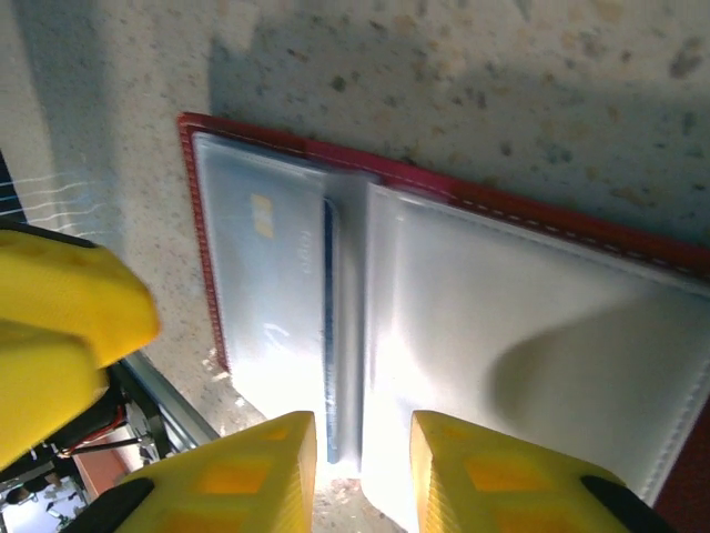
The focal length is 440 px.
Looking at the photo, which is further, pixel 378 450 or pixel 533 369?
pixel 378 450

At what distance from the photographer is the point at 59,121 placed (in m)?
0.269

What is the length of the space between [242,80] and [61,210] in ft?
1.044

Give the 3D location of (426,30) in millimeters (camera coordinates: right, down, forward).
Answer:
(12, -42, 76)

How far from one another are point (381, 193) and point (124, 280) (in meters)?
0.080

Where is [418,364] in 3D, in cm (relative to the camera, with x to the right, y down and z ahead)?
(1.3, 2.0, 9.4)

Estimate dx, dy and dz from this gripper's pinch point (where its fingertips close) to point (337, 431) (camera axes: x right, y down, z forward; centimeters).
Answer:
(-0.7, 1.1, 2.9)

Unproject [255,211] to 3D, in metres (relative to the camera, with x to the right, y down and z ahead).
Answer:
(-0.026, -0.015, 0.112)

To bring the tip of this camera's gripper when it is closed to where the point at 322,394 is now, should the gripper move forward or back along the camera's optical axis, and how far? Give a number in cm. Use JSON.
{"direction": "forward", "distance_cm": 2.7}

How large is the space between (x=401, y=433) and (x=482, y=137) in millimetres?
72

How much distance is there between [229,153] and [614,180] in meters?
0.088

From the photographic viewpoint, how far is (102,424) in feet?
1.275

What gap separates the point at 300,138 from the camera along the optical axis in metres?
0.108

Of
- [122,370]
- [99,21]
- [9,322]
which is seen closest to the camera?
[9,322]

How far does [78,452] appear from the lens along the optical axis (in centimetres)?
39.6

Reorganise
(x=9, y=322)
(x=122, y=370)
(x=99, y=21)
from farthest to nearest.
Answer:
(x=122, y=370) > (x=99, y=21) > (x=9, y=322)

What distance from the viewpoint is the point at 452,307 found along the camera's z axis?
0.271ft

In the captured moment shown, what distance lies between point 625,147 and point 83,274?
0.417ft

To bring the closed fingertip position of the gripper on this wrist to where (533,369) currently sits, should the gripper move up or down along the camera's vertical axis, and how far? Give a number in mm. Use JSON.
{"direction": "up", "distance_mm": 18}

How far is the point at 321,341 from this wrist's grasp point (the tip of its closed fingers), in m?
0.027

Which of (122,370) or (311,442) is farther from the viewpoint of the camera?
(122,370)

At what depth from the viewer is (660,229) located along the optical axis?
0.061m

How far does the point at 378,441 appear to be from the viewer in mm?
115

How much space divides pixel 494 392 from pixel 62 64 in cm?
26.8

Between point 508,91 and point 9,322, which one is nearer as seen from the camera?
point 508,91

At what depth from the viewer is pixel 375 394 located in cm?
10.9

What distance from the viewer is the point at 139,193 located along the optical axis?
0.209 m
